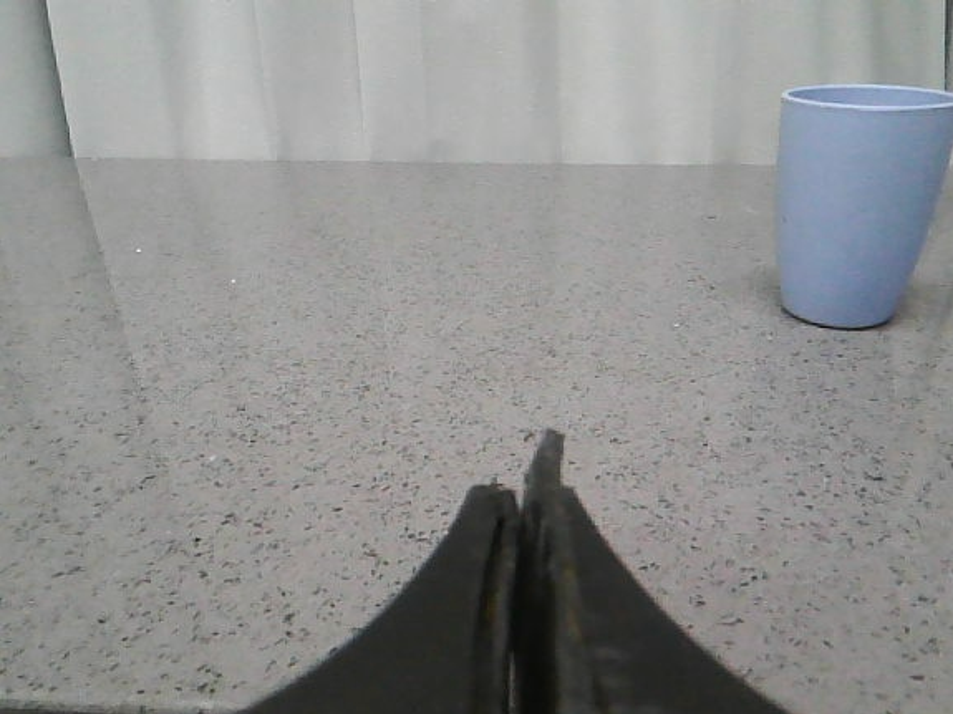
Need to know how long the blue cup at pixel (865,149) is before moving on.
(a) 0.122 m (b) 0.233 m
(a)

